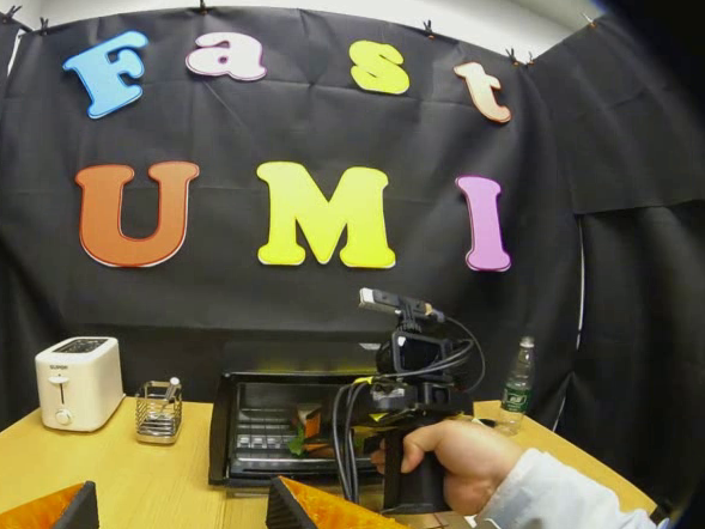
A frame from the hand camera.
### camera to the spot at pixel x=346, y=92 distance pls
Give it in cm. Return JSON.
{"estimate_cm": 100.2}

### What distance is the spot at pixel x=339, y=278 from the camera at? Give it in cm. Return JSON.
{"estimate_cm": 87.9}

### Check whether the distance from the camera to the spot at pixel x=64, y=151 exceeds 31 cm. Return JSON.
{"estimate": true}

